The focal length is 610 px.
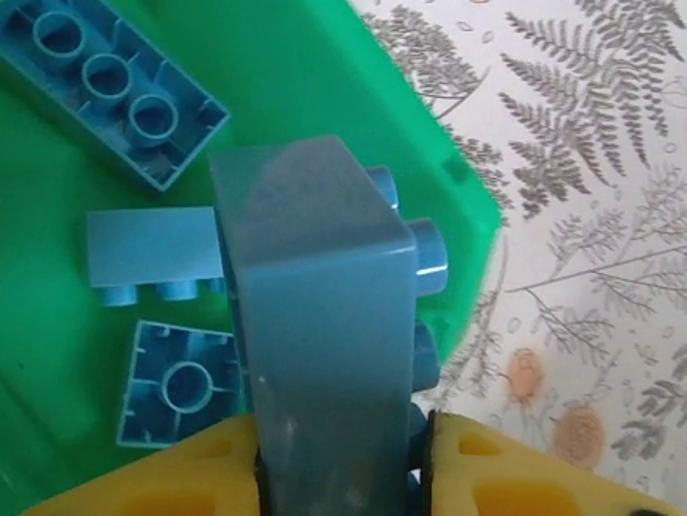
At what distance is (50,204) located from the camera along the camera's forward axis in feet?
0.566

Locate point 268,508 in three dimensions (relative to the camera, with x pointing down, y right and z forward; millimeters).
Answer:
(33, -10, 81)

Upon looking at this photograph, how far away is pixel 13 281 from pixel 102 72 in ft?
0.207

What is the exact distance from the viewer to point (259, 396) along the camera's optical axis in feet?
0.239

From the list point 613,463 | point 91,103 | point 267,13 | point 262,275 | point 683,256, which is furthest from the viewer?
point 683,256

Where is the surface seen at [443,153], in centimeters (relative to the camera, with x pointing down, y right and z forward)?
(-2.5, 2.3, 14.2)

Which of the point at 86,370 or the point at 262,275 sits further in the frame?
the point at 86,370

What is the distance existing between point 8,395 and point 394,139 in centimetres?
12.4

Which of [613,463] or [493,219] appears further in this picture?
[613,463]

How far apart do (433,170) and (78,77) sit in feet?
0.329

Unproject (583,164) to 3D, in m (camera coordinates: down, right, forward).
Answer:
(-0.042, 0.107, 0.271)

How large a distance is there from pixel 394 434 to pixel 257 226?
1.34 inches

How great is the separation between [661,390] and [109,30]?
0.884 ft

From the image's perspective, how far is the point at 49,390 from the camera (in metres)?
0.169

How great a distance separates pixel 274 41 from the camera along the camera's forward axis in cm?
14.6

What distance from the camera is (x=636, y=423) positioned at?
271 mm

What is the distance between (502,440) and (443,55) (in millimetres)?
193

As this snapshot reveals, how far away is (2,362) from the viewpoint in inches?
6.46

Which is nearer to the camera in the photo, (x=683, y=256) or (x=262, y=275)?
(x=262, y=275)

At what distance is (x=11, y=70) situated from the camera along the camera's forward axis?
0.153 m

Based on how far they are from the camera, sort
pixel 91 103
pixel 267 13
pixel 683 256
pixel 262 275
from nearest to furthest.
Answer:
pixel 262 275, pixel 267 13, pixel 91 103, pixel 683 256

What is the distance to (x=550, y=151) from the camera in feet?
0.864

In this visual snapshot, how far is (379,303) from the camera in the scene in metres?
0.071
